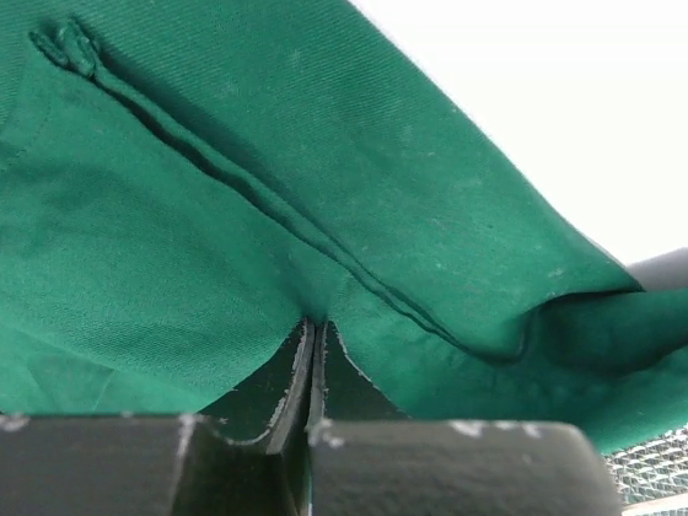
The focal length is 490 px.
depth of the cloth at column 167, row 207
(Unit: mm) Reply in plain English.
Answer: Somewhere near 141 millimetres.
i need the depth for the spot at column 155, row 195
(Unit: mm) Reply in plain English.
Answer: Estimated at 138 millimetres.
Which object, the spot at column 473, row 299 or the spot at column 492, row 58, has more distance to the camera? Reply in plain English.
Answer: The spot at column 473, row 299 sits farther back.
For this image, is the spot at column 612, row 250 less than 280 millimetres away from the camera?
Answer: Yes
